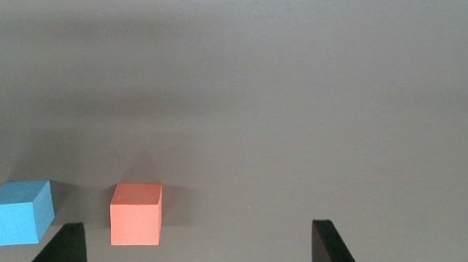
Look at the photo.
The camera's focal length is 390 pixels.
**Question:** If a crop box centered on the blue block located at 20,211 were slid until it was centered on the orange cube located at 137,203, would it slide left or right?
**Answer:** right

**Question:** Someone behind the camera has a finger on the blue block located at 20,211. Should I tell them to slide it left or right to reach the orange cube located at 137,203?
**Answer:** right

